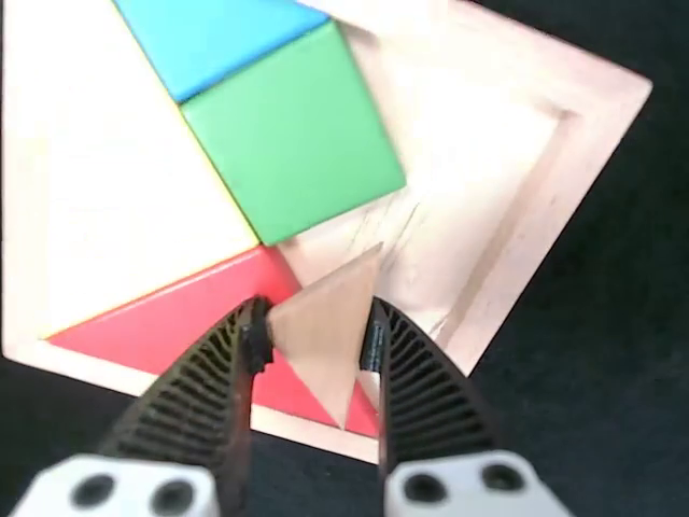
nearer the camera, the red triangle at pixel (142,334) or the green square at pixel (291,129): green square
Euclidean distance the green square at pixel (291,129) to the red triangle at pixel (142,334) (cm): 7.0
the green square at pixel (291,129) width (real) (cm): 3.5
